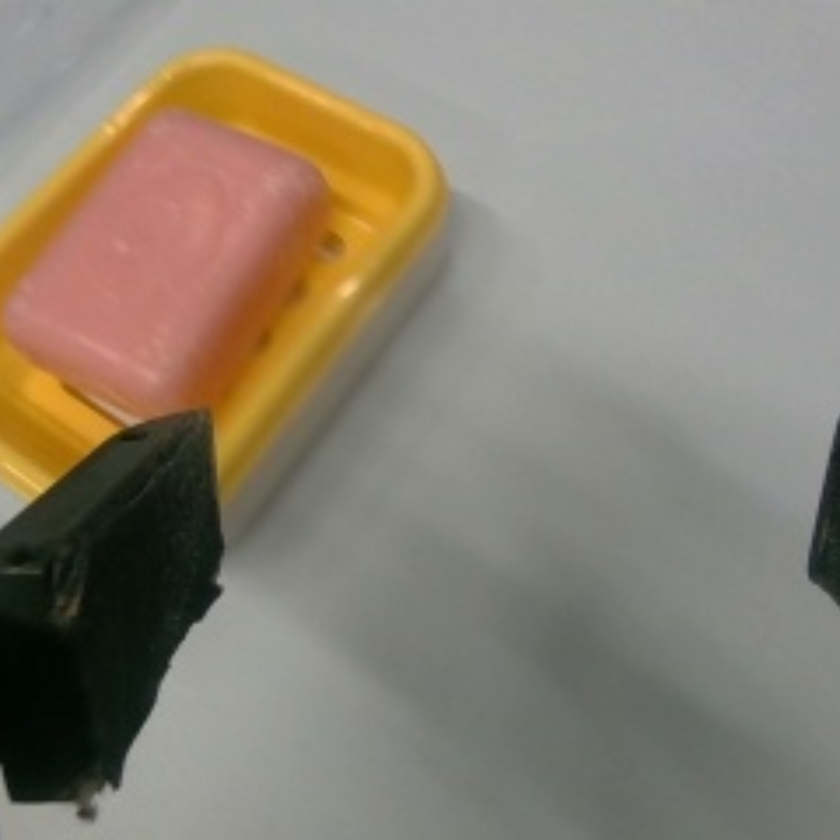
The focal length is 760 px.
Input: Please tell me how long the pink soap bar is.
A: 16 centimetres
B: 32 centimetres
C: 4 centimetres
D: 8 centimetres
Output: D
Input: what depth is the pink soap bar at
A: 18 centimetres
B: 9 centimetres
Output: A
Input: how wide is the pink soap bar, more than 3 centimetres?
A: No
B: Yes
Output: B
